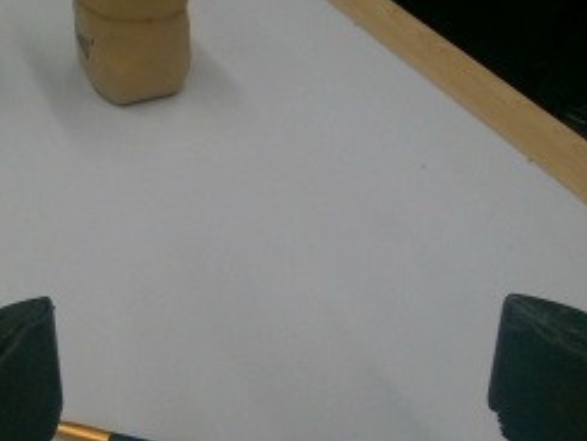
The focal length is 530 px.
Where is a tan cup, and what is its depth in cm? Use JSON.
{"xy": [131, 27], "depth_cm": 30.9}
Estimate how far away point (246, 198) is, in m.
0.307
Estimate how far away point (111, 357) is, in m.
0.233
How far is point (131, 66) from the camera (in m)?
0.327
